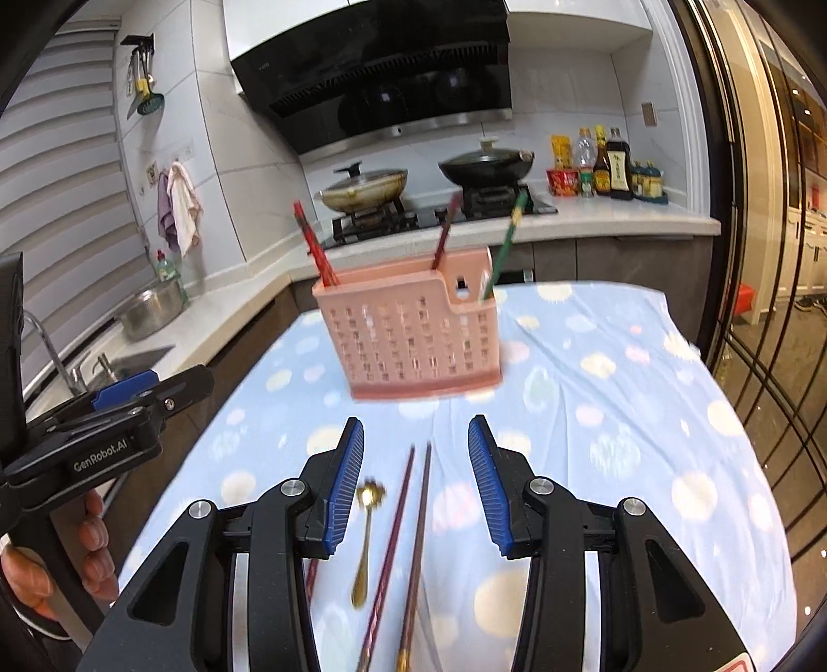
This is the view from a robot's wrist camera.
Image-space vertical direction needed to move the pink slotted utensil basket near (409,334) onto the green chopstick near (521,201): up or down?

up

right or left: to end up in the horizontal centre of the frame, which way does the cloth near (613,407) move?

left

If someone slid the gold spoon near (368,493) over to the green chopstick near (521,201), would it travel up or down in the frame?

up

